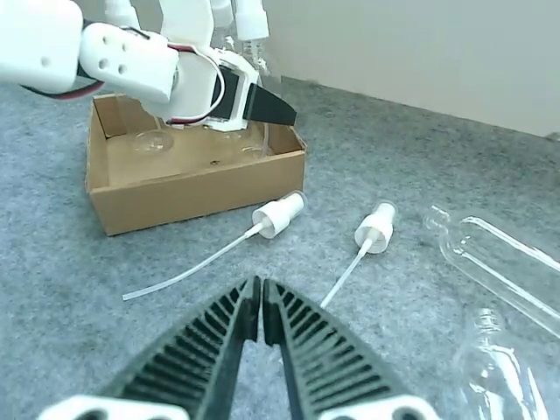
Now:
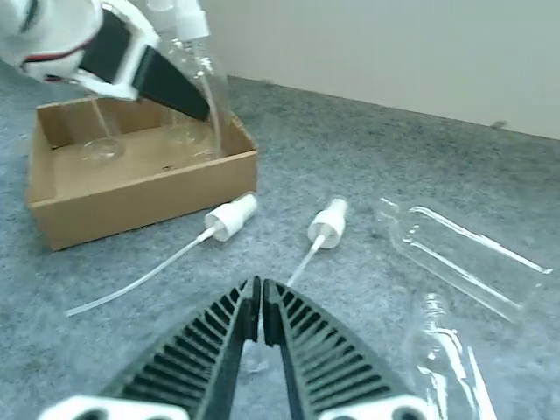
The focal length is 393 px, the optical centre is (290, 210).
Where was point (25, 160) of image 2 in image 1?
[82, 148]
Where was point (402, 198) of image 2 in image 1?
[452, 206]
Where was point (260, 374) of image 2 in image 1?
hidden
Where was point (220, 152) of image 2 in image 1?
[267, 150]
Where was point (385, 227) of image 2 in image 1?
[434, 236]
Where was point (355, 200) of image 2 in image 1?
[402, 206]
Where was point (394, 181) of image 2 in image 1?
[442, 189]
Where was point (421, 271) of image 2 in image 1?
[472, 284]
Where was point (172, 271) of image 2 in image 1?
[220, 265]
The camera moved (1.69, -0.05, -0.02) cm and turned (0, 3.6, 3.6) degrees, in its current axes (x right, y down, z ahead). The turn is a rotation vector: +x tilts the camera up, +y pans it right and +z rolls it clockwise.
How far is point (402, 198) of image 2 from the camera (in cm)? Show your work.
Same point in image 1: (452, 206)
Lens distortion: small
Without the rotation = (452, 206) rotated by (0, -3.6, -3.6) degrees = (423, 197)
Parallax in x = 423 - 402 = 21 px
Pixels from centre = 423 - 290 = 133 px
Depth = (focal length * move right - pixels from centre * move ahead) / parallax = (393 * 1.69 - 133 * (-0.02)) / 21 = (664.17 - (-2.66)) / 21 = 666.83 / 21 = 31.8 cm
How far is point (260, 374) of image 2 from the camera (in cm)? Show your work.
Same point in image 1: hidden, so can't triangulate
Depth ≈ 21.0 cm
